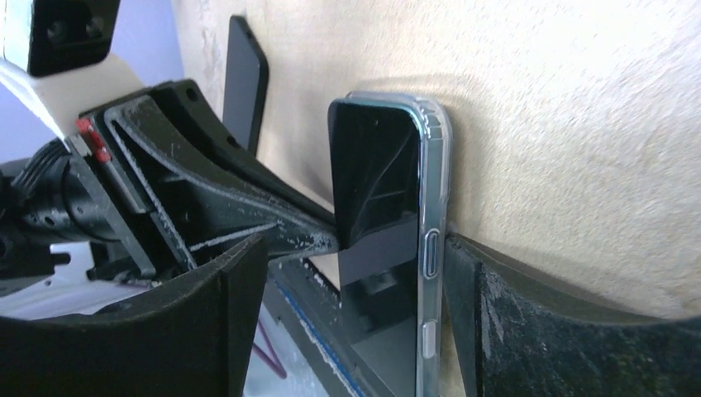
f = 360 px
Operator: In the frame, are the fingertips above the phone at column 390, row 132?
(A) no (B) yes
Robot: A
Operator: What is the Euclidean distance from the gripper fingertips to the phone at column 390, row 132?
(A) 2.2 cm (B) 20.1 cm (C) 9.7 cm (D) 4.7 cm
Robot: D
